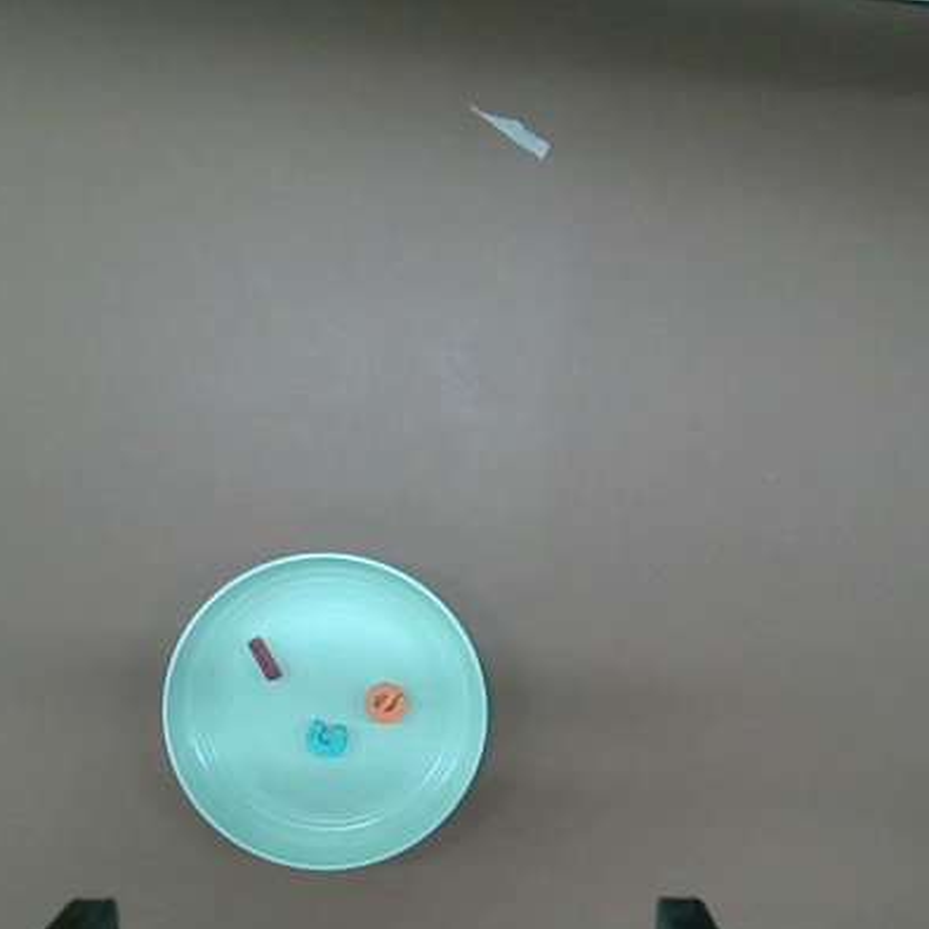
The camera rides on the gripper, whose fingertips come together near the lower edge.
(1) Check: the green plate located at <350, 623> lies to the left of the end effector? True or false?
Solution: True.
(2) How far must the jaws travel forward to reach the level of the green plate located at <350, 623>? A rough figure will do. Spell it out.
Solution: Forty-one centimetres.
